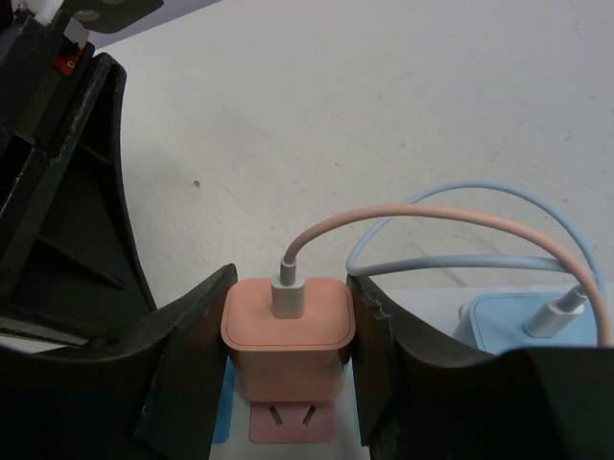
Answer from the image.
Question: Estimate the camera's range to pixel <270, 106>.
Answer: around 29.7 cm

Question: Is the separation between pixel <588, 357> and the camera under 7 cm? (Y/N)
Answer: Y

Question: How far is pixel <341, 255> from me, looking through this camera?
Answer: around 21.6 cm

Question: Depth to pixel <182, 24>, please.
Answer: around 38.3 cm

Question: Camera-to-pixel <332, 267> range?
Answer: around 21.2 cm

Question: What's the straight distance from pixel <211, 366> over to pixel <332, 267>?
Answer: around 11.3 cm

